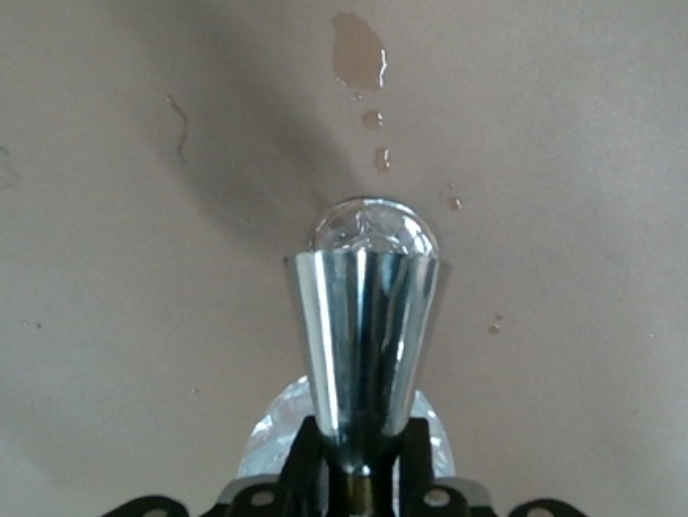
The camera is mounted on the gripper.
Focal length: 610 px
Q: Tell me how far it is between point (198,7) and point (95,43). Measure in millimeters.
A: 52
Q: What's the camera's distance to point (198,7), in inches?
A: 10.4
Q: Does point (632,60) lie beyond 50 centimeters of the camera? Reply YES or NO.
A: NO
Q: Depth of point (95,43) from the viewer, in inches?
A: 11.0
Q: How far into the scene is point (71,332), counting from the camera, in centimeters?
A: 39.1
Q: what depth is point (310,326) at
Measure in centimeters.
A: 13.7
